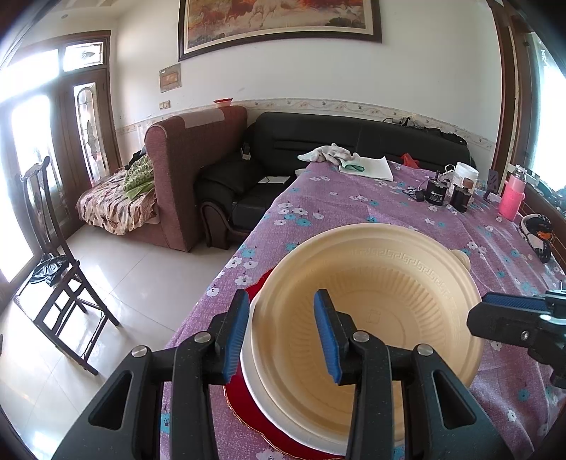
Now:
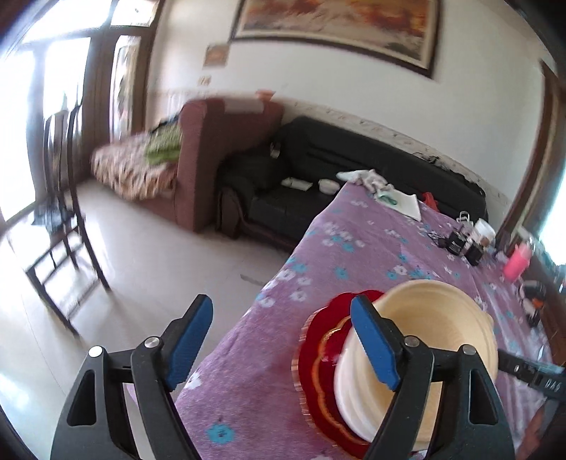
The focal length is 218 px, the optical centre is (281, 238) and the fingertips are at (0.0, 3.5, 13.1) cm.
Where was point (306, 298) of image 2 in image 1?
[251, 280]
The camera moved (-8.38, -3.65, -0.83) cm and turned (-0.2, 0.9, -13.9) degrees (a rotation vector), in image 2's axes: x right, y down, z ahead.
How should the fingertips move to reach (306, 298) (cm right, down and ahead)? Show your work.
Match in image 1: (251, 280)
Lens distortion: small
Corrected for the turn = (251, 280) rotated by (0.2, -0.9, 13.9) degrees = (238, 270)
Disparity in x = 238 - 306 = -68 px
Pixels from centre = 238 - 281 = -43 px
Depth = (focal length × move right - pixels from centre × move ahead) / disparity = (218 × (-8.38) - (-43) × (-0.83)) / (-68) = (-1826.84 - 35.69) / (-68) = -1862.53 / (-68) = 27.4 cm
Right of the camera ≈ 3.2 cm
Down from the camera ≈ 7.8 cm
Offset = (right, down, depth) - fingertips = (3.2, 7.8, 27.4) - (0.0, 3.5, 13.1) = (3.2, 4.3, 14.3) cm
If I closed now, would that point be between the fingertips? no
